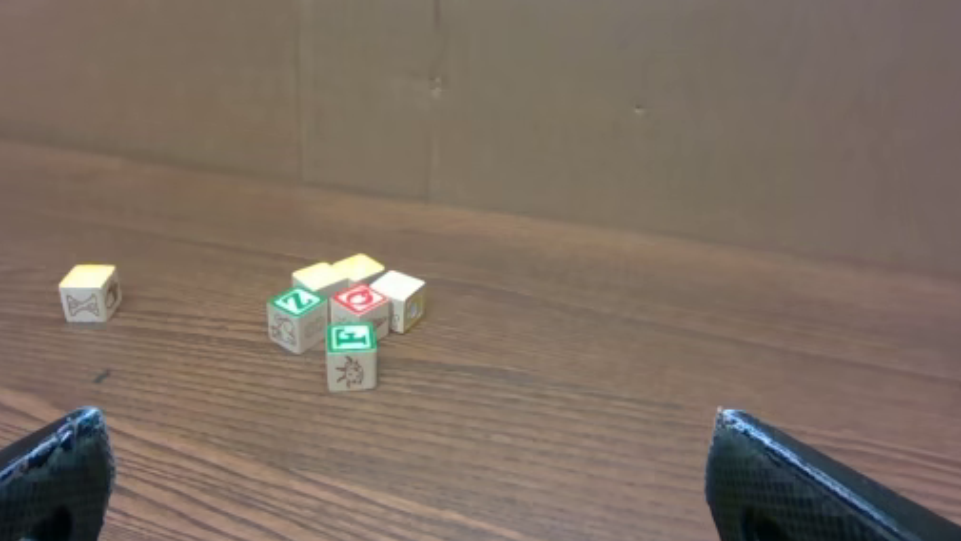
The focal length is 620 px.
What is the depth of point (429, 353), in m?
0.422
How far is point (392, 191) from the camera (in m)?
0.664
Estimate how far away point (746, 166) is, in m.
0.548
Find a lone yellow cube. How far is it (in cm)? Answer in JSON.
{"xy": [88, 290], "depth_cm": 43.1}
